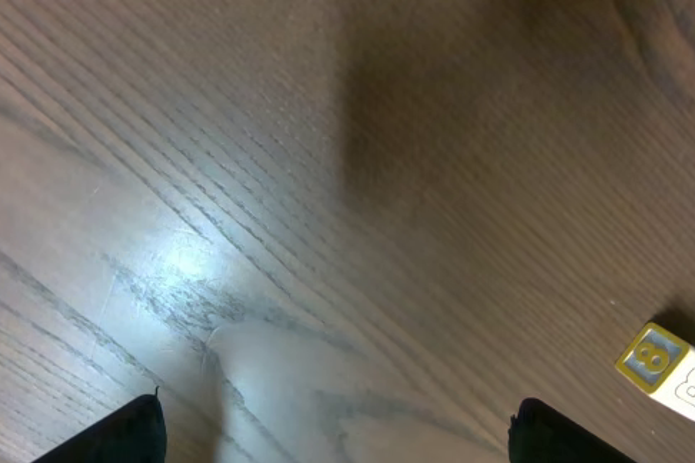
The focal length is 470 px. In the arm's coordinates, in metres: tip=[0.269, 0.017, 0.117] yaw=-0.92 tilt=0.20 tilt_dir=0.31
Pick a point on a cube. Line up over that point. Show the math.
Cube: at (681, 377)
Going straight down, the gripper lands at: (319, 258)
Offset right in the picture ≈ 0.164 m
Offset up in the picture ≈ -0.048 m
Picture right, in the arm's axes = (cos(yaw), sin(yaw)) = (cos(-0.92), sin(-0.92)) = (0.606, -0.796)
Picture up, in the arm's axes = (-sin(yaw), cos(yaw)) = (0.796, 0.606)
Move = offset right × picture right + offset up × picture up = 0.164 × (0.606, -0.796) + (-0.048) × (0.796, 0.606) = (0.061, -0.160) m
Goal = tip + move = (0.269, 0.017) + (0.061, -0.160) = (0.330, -0.143) m
Distance to move = √(0.061² + (-0.160)²) = 0.171 m
Already lined up (within 0.02 m)? 0.171 ≥ 0.02, so no
